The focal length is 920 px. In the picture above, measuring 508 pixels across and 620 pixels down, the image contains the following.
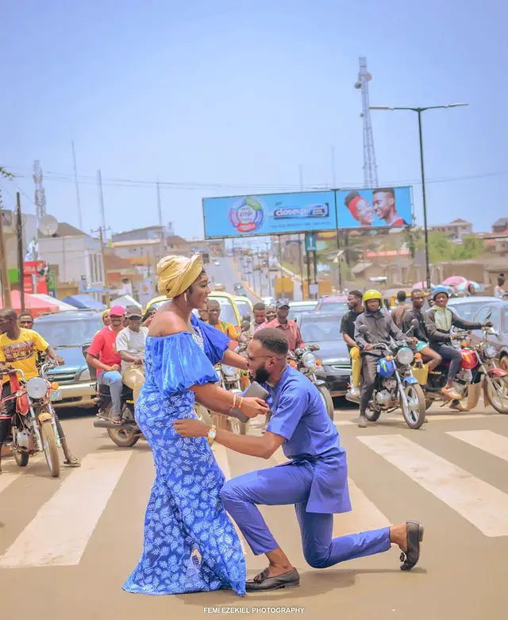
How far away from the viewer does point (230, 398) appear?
5.02 meters

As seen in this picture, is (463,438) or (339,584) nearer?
(339,584)

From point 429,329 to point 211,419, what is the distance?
13.3 ft

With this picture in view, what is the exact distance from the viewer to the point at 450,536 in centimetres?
665

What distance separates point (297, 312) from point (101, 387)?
1023 centimetres

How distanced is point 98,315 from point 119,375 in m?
6.80

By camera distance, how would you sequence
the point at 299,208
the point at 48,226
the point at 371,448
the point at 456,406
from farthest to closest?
the point at 299,208
the point at 48,226
the point at 456,406
the point at 371,448

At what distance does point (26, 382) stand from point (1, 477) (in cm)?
112

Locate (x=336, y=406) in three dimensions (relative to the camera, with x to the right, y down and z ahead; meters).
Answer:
(1.49, 1.73, 16.39)

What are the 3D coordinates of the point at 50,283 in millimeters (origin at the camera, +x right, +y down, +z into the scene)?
(-16159, -2079, 72625)

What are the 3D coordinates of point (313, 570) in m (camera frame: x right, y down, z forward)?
(0.38, 1.66, 5.83)

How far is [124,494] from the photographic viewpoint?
345 inches

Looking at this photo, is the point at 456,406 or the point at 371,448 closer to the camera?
the point at 371,448

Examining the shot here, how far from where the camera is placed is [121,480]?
953 centimetres

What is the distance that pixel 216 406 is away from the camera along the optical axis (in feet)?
16.7

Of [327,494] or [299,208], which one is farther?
[299,208]

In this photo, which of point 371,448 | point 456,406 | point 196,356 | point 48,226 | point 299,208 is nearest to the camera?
point 196,356

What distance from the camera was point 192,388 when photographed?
16.5 feet

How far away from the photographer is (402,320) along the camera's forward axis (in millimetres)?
14570

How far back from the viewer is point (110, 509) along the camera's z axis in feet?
26.6

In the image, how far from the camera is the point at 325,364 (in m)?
15.7

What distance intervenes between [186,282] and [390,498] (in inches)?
146

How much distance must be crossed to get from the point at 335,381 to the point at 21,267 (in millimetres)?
22645
